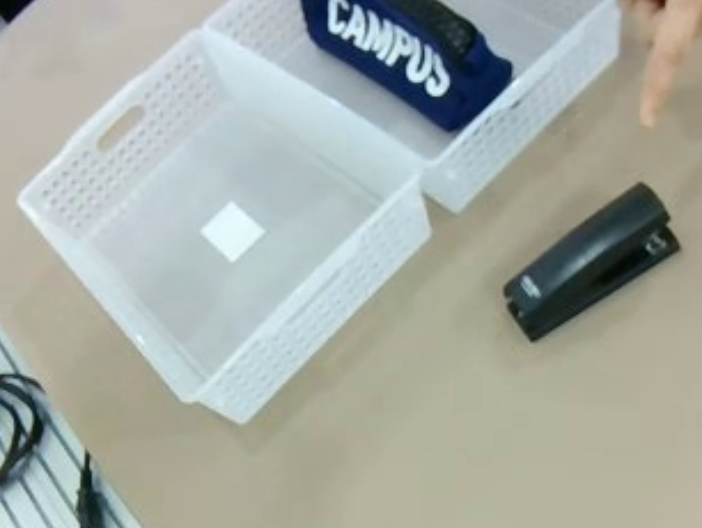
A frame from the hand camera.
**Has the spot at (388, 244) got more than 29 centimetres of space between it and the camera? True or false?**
true

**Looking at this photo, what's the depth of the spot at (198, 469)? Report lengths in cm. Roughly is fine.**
56 centimetres

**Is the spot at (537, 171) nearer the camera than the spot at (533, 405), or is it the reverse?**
the spot at (533, 405)

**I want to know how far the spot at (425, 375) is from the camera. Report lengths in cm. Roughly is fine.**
54 centimetres

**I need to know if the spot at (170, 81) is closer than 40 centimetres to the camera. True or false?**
false

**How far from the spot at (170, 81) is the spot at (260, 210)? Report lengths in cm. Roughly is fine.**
15 centimetres

